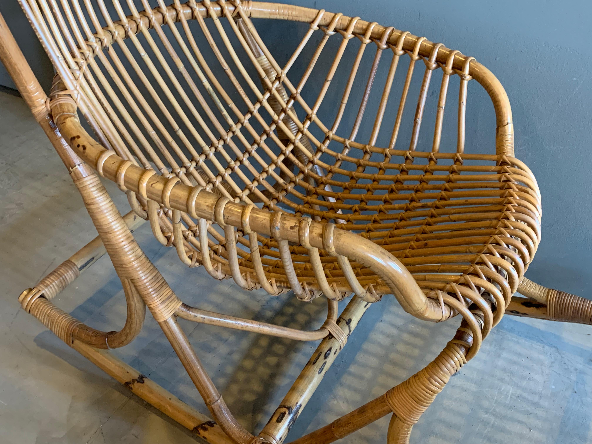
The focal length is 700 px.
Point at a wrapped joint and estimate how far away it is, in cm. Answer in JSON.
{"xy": [424, 385], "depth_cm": 88.8}
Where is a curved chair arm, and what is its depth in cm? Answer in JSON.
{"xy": [257, 217], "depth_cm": 83.2}
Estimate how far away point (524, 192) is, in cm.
101.8
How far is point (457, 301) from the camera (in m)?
0.864
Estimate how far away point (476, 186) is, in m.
1.085
